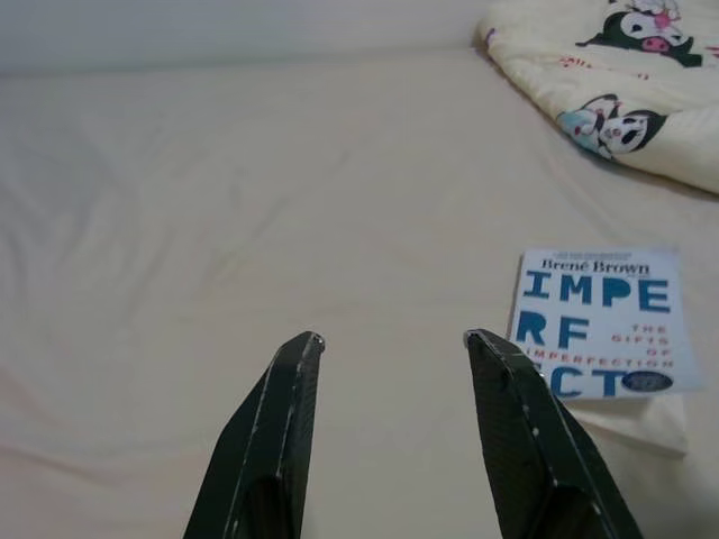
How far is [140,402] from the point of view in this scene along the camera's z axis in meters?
0.40

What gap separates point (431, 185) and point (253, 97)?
0.39 meters

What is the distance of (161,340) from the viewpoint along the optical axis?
1.442 ft

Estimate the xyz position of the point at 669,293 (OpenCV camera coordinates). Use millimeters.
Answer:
(295, 23, 443)

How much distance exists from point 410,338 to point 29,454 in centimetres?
33.1

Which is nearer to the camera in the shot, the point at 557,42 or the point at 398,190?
the point at 398,190

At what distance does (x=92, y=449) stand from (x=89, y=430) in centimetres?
1.8

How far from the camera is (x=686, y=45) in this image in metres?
0.83

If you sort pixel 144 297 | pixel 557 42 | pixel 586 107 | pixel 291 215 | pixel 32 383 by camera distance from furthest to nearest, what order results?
1. pixel 557 42
2. pixel 586 107
3. pixel 291 215
4. pixel 144 297
5. pixel 32 383

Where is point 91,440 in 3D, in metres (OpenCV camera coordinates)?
(-0.221, 0.140, 0.376)

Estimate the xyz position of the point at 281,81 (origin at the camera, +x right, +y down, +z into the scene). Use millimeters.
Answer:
(-148, -342, 837)

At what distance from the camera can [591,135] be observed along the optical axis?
64.7cm

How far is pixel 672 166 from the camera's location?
23.45 inches

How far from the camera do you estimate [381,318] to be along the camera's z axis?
460 millimetres

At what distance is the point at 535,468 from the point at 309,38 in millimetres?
949

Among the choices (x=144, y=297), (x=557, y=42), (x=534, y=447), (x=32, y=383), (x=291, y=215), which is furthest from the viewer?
(x=557, y=42)

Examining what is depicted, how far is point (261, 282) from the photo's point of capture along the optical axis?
1.612 feet

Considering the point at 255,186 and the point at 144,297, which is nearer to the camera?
the point at 144,297

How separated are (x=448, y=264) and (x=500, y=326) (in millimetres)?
93

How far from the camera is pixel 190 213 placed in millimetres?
566

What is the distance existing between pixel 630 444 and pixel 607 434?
0.02 m

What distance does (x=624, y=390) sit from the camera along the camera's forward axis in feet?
1.21

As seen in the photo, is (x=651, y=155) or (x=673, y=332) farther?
(x=651, y=155)
